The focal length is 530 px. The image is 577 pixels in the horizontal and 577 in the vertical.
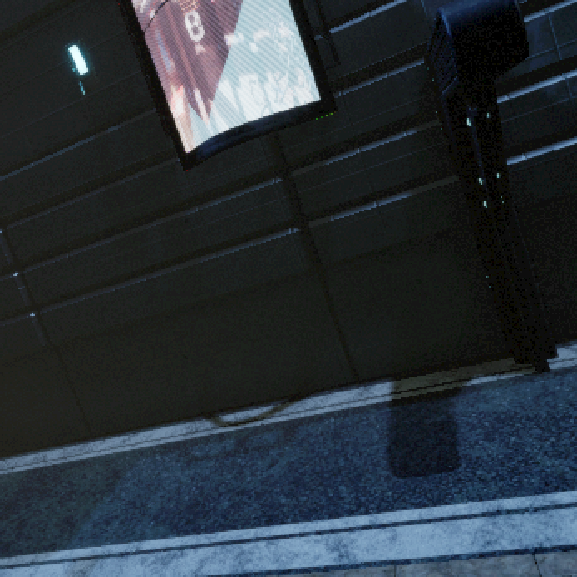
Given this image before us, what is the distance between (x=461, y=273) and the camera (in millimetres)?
9105

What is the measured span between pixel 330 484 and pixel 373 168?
4824 mm

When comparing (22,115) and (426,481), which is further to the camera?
(22,115)

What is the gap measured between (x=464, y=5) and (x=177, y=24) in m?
5.80

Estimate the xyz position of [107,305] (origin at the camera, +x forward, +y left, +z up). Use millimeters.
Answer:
(10377, 3660, -320)

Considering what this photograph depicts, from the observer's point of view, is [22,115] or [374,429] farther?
[22,115]

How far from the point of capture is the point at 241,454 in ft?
28.7

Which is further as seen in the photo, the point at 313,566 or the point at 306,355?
the point at 306,355

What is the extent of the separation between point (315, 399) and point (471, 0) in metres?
7.01

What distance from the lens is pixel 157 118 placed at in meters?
9.17

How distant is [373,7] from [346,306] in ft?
16.3

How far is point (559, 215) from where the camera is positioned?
859cm

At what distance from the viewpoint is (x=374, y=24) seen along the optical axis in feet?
26.7

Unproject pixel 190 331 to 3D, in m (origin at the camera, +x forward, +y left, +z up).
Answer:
(10.40, 1.97, -0.83)

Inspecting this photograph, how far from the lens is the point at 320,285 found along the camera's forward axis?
963 centimetres

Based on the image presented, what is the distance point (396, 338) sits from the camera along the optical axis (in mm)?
9609

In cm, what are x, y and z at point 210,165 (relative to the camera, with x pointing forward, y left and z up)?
(921, 141, 219)

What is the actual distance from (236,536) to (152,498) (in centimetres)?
215

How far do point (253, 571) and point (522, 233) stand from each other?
6.02 m

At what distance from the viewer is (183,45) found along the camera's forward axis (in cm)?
895

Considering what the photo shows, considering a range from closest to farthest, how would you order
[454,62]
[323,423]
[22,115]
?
[454,62]
[323,423]
[22,115]

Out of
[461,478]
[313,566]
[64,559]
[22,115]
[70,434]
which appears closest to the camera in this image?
[313,566]

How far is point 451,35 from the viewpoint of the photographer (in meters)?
4.76
